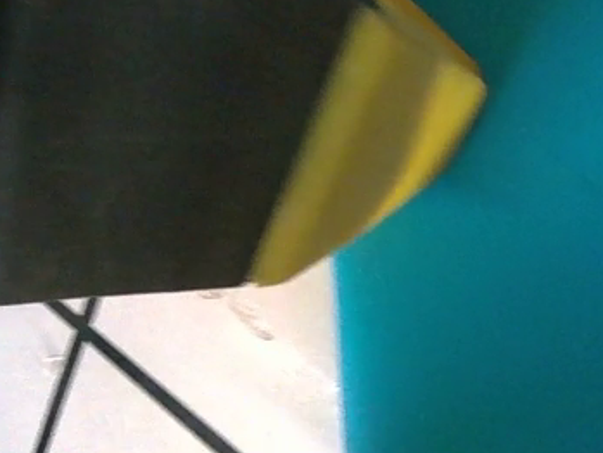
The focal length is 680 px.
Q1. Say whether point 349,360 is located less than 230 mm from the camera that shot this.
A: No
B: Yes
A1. B

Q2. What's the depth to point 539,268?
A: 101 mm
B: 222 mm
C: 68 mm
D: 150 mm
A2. A

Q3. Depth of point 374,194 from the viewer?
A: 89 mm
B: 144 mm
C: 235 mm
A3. A

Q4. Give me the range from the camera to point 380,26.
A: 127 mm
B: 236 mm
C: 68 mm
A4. C

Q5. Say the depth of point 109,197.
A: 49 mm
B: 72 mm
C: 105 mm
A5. B

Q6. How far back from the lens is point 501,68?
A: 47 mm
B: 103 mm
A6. B

